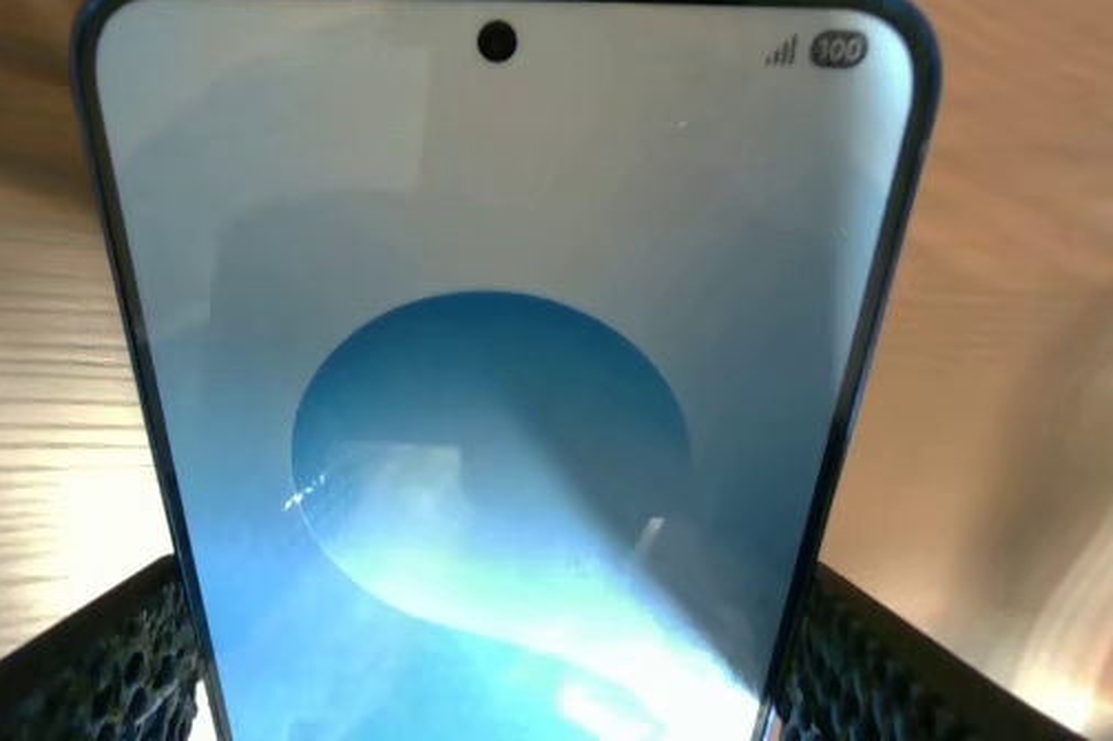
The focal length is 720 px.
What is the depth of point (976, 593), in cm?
45.9
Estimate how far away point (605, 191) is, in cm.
6.7
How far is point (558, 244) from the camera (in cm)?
6.9
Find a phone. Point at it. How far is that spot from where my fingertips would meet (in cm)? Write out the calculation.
Where the fingertips would meet: at (492, 598), depth ≈ 9.5 cm
Phone: at (505, 202), depth ≈ 6.7 cm
Ahead = object depth − fingertip depth = 6.7 − 9.5 = -2.8 cm
Right of the fingertips ≈ 0.1 cm
Down from the fingertips ≈ -4.7 cm
Total distance = √(ahead² + right² + down²) = √((-2.8)² + 0.1² + (-4.7)²) = 5.5 cm
